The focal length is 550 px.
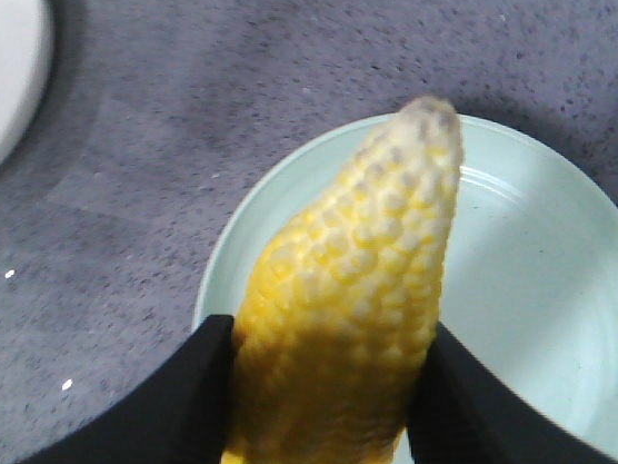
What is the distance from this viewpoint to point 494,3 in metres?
0.247

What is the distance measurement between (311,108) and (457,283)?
0.389 feet

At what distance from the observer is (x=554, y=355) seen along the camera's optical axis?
20.5 cm

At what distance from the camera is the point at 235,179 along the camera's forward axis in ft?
0.979

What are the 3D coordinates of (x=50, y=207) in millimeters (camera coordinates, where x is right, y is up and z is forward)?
(-167, 16, 363)

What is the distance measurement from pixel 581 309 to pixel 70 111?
1.070 feet

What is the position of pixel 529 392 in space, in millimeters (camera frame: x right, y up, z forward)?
(83, -60, 208)

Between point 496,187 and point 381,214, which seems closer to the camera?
point 381,214

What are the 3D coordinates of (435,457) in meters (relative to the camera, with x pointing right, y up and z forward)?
(0.016, -0.029, 0.072)

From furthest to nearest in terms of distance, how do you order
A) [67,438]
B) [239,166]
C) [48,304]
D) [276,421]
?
1. [48,304]
2. [239,166]
3. [276,421]
4. [67,438]

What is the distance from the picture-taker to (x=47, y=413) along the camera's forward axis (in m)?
0.334

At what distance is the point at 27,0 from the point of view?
1.305ft

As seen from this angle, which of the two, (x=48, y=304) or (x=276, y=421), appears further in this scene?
(x=48, y=304)

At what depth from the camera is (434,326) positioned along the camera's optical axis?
0.336ft

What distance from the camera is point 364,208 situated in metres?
0.089

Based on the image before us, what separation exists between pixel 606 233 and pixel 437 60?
11.2 cm

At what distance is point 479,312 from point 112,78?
27.1 cm

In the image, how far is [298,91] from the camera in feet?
0.948

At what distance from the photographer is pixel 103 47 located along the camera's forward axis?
367mm

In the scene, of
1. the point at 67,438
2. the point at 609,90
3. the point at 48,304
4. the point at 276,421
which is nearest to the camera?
the point at 67,438

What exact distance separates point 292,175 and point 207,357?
165 mm

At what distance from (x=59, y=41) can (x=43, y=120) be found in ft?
0.186

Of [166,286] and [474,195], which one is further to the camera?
[166,286]
